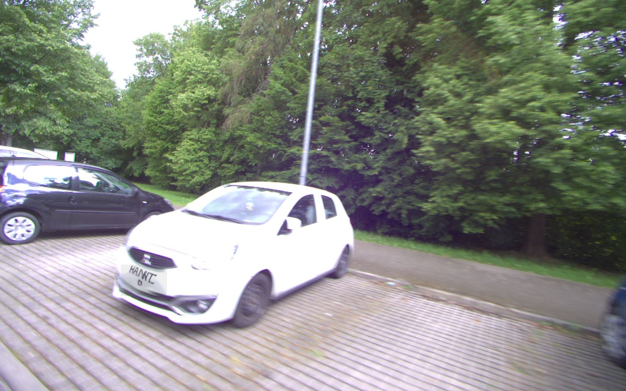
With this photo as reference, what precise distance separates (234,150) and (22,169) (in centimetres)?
1592

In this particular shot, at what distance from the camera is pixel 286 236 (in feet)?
12.2

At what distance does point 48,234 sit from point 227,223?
211 inches

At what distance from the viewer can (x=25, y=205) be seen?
5.47 metres

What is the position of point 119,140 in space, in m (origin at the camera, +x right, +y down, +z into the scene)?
(-24.23, -7.64, 40.03)

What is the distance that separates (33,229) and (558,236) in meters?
14.9

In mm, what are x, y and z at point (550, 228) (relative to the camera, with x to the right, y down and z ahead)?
(9058, 909, 12350)

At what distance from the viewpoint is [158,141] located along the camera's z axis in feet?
90.6

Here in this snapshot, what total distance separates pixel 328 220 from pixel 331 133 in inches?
316

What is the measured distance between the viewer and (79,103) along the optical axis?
38.6ft

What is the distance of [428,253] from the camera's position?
28.9 feet

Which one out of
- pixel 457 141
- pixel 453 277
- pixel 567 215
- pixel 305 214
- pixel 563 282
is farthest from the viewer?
pixel 567 215

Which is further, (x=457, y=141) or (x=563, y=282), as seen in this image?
(x=457, y=141)

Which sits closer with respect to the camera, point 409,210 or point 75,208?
point 75,208

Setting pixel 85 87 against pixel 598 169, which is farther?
pixel 85 87

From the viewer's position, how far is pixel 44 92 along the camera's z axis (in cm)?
1127

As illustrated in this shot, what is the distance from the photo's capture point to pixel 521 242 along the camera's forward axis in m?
12.9

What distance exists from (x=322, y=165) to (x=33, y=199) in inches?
319

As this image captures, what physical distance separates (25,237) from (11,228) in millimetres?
239

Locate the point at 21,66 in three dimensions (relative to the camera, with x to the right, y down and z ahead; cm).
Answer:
(-947, -429, 1041)

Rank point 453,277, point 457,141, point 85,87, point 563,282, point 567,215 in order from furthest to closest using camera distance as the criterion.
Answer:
point 85,87 > point 567,215 > point 457,141 > point 563,282 > point 453,277

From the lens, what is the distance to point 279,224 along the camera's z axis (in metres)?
3.65

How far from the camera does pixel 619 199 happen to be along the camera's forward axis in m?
6.84
